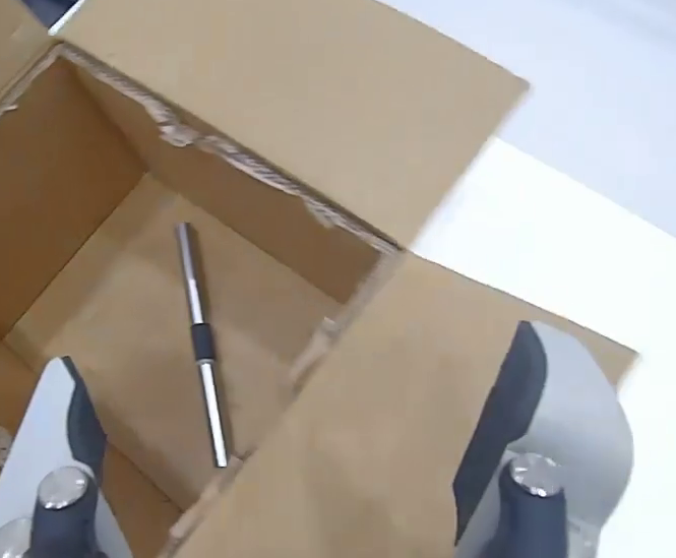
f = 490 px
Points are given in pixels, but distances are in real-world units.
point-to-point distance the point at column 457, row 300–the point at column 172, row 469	0.278 meters.
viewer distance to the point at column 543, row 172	0.455 meters.
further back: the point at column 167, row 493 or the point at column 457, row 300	The point at column 167, row 493.
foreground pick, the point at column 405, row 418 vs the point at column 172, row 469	The point at column 405, row 418.
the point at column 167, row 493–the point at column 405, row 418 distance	0.254 meters.
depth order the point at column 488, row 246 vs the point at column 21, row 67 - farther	The point at column 488, row 246.
